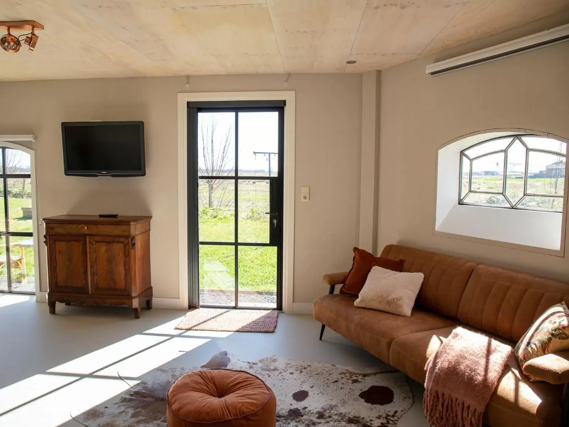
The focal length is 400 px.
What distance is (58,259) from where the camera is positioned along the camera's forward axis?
4.25 m

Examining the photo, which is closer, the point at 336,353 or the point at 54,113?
the point at 336,353

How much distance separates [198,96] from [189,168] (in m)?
0.80

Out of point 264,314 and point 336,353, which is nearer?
point 336,353

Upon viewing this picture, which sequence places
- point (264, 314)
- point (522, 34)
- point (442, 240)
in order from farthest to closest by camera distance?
point (264, 314) → point (442, 240) → point (522, 34)

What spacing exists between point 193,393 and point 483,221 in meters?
2.72

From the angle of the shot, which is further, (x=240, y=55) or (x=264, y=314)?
(x=264, y=314)

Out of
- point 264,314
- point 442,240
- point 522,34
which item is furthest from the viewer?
point 264,314

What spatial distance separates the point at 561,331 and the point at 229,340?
2.56 metres

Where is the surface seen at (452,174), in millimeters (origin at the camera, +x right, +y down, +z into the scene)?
(1544, -359, 3767)

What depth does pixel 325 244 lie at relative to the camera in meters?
4.43

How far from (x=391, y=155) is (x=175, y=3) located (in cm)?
248

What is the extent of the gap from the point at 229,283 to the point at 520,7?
11.9 ft

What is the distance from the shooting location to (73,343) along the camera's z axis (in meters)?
3.60

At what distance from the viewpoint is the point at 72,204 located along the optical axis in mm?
4678

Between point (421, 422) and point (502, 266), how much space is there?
135cm

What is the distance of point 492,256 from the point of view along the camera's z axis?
3209mm

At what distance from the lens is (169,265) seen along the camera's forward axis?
459 centimetres

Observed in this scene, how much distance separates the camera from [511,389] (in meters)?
2.08

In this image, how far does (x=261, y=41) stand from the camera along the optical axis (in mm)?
3273

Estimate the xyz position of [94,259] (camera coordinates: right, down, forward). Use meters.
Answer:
(-1.99, 0.48, 4.19)

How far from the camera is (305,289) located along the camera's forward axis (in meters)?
4.48

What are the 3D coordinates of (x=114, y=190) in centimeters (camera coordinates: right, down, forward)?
(-197, -27, 462)
